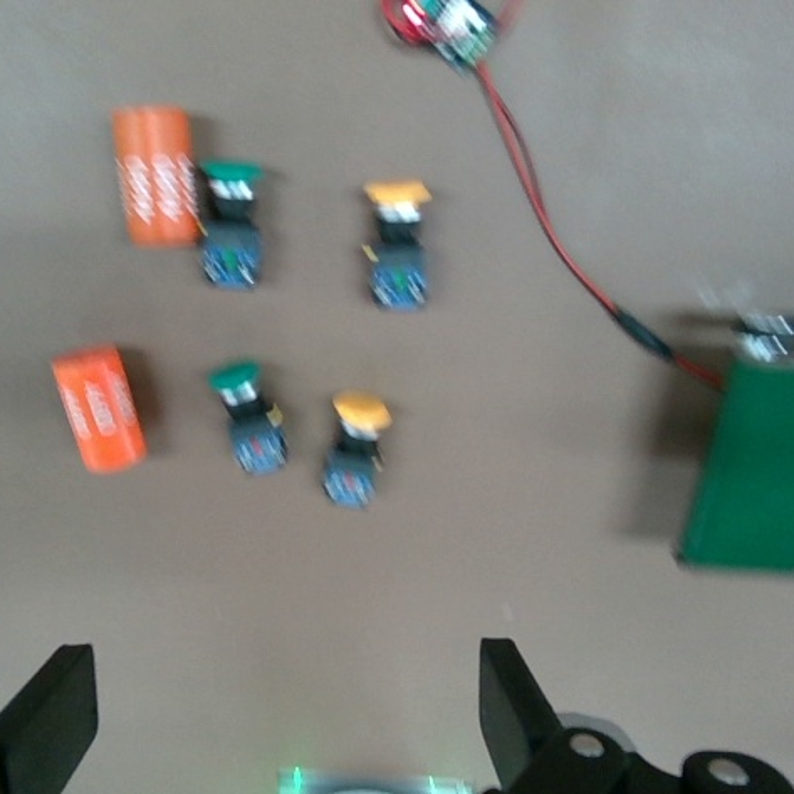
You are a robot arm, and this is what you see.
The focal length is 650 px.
Query: Horizontally in the camera view, the space between the yellow-capped button located at <363, 410> and the orange cylinder located at <153, 141> lies on which side of the yellow-capped button located at <363, 410>, left or right?
1) left
2) right
Result: 1
Query: If the robot was trying to centre the orange cylinder located at <153, 141>, did its aim overshoot to the right?
1) yes
2) no
Result: 1
Query: If this image were a map with north pointing up, which of the orange cylinder located at <153, 141> or the green cap located at <232, 376> would lie further north?
1) the green cap
2) the orange cylinder
Result: 2
Query: In image terms, which way, right or left, should the gripper shift to go from the green cap located at <232, 376> over to the yellow-capped button located at <363, 410>?
1) right
2) left
Result: 1
Query: Which vertical edge of the frame is the closest one to the green cap located at <232, 376>, left or right?
1) left
2) right
Result: 1
